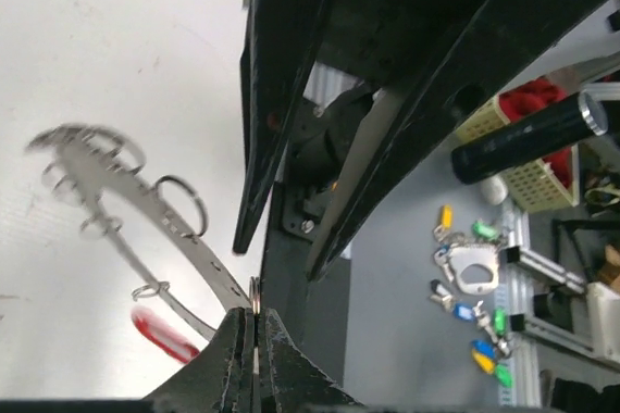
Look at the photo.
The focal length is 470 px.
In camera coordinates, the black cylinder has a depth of 657 mm.
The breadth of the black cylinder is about 65 mm.
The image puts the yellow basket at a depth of 872 mm.
